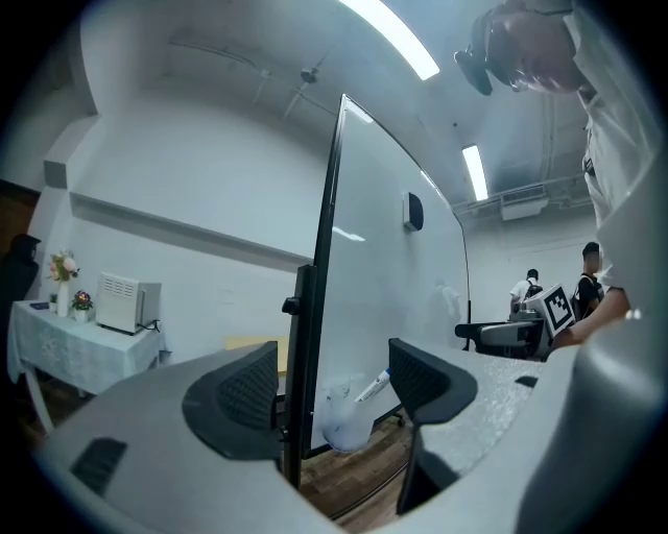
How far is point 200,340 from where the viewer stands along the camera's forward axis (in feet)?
3.098

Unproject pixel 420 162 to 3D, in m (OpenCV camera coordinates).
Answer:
(1.408, -1.747, 2.189)

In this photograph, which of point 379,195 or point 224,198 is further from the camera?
point 224,198

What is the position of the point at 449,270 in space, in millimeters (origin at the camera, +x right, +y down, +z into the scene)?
(522, 22, 639)

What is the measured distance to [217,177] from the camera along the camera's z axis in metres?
1.064

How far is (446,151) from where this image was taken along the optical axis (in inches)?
73.84

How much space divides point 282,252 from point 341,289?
4.281ft

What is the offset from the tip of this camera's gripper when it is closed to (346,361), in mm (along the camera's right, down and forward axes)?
(8, 102, 124)

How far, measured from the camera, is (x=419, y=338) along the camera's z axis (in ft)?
1.290

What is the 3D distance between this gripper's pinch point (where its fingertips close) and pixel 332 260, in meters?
0.148

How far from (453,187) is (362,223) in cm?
352.7

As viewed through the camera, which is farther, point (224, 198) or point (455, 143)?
point (455, 143)

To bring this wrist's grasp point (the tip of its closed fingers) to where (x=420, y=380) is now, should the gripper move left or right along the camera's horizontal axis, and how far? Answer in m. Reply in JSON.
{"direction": "right", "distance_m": 0.029}

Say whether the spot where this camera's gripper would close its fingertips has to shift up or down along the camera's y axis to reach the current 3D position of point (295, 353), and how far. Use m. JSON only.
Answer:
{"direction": "down", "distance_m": 0.061}

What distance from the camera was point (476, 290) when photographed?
109.34 inches

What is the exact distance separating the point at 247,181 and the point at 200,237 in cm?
64.2

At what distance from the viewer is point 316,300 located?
8.38 inches

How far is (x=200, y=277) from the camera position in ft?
3.319

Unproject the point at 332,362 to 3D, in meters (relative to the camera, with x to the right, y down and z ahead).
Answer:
(-0.006, 0.147, 0.218)

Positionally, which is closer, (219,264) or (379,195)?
(379,195)

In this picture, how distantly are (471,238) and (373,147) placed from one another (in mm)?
4084

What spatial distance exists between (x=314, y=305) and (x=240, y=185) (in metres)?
1.504

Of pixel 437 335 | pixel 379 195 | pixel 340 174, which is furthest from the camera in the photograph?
pixel 437 335

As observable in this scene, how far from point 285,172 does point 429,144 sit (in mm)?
2157

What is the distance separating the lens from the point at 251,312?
123.3 cm

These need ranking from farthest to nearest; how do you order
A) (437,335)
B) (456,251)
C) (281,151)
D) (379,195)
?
(281,151)
(456,251)
(437,335)
(379,195)

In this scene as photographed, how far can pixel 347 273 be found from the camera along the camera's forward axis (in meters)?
0.258
